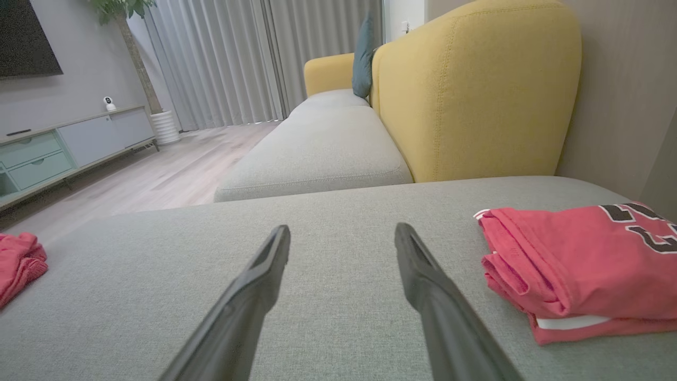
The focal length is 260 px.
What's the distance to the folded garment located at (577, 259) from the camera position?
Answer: around 21.5 cm
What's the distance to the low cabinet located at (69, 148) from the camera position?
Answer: around 191.7 cm
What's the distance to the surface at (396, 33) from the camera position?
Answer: around 238.3 cm
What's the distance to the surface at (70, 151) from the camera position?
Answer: around 192.4 cm
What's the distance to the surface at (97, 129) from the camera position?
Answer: around 215.9 cm
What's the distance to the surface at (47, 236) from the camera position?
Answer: around 136.4 cm
